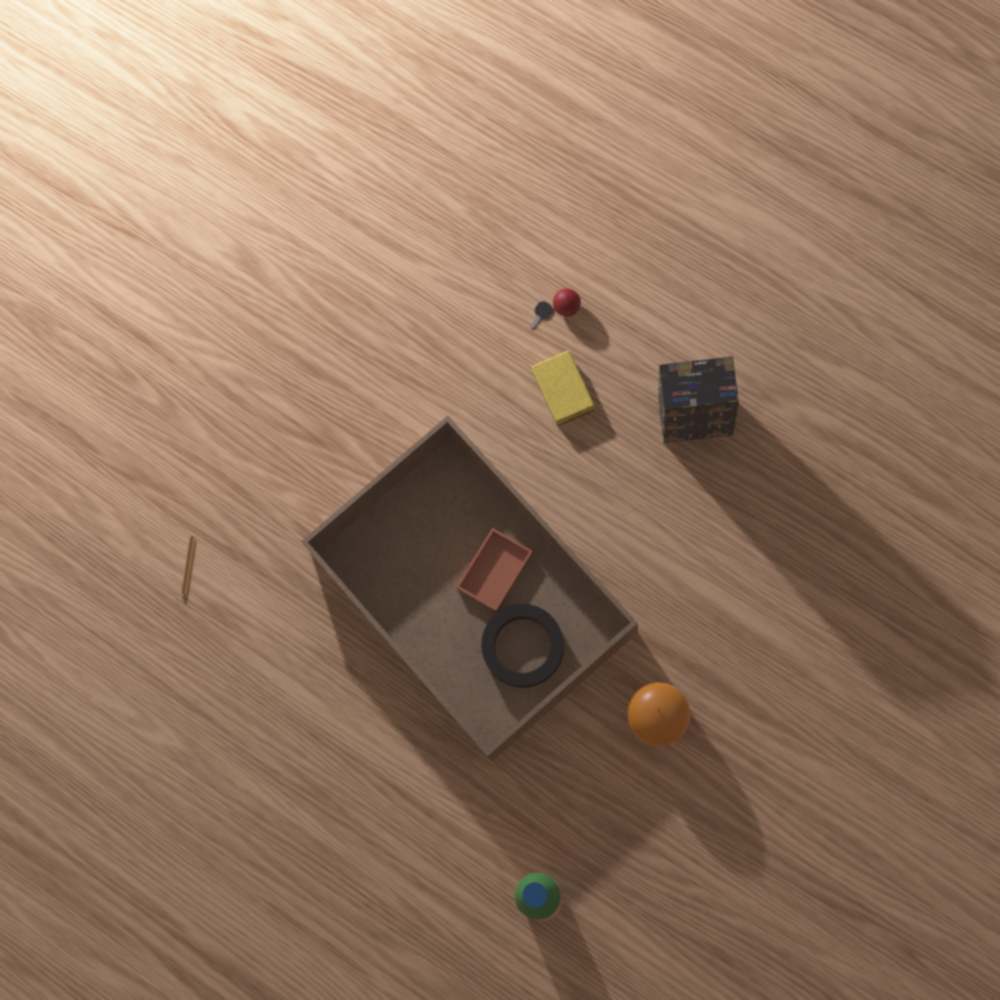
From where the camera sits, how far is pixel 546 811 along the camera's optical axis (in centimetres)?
243.9

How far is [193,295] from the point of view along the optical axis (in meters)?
2.648

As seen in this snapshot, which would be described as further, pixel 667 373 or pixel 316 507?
pixel 316 507

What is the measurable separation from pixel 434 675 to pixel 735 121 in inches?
35.31

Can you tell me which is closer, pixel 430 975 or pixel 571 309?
pixel 430 975

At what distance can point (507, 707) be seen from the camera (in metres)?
2.472

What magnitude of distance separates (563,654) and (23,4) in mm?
1273

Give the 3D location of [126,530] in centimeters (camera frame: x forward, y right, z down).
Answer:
(257.3, -51.7, 4.2)

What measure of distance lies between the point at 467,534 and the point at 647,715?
0.359 metres

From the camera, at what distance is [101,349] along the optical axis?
103.91 inches

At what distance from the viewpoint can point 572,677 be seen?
2403 millimetres

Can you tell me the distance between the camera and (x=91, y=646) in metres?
2.538

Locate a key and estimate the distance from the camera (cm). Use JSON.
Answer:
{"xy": [542, 312], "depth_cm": 259.9}

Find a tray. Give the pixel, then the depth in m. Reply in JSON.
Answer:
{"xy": [494, 570], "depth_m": 2.514}

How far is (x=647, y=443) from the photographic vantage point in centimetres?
254.6

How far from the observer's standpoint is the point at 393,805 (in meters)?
2.456

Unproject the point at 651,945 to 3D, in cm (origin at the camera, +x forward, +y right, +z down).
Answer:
(238.9, 19.5, 57.3)

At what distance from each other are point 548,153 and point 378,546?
0.619 meters
